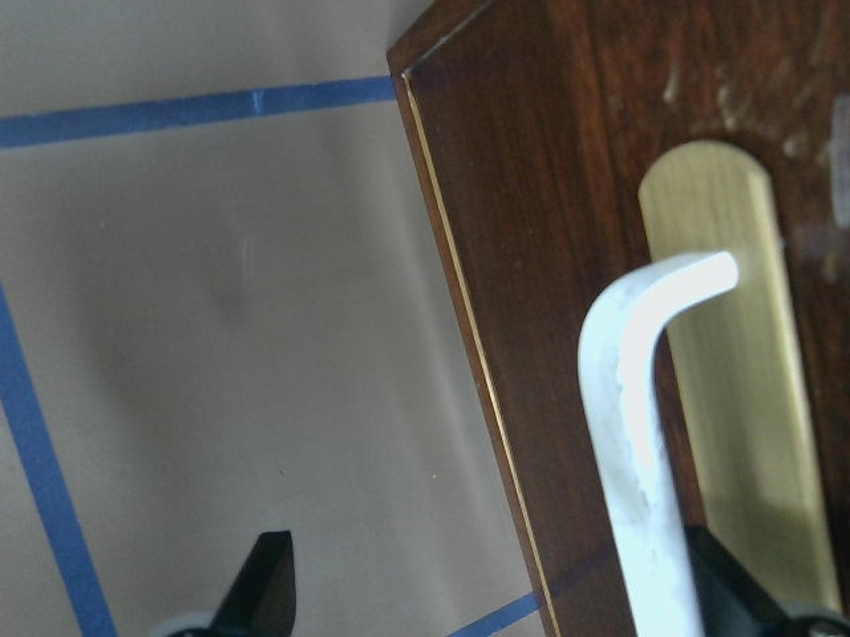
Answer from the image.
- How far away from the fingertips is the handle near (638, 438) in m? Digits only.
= 0.06
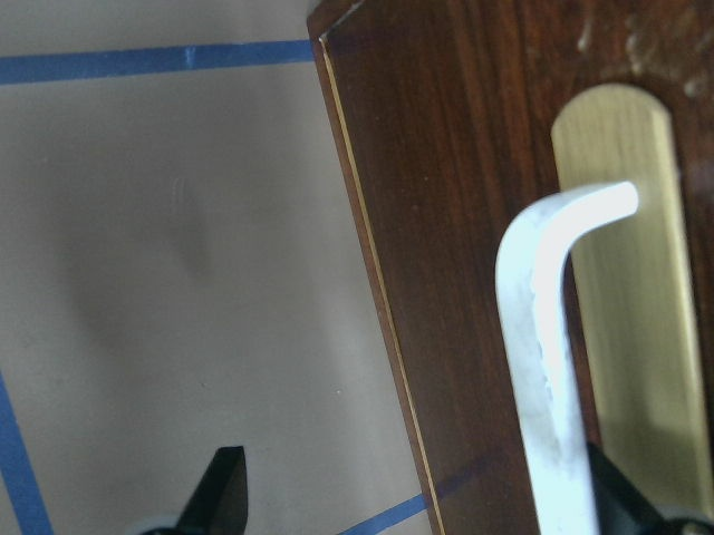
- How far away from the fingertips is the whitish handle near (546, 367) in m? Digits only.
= 0.07
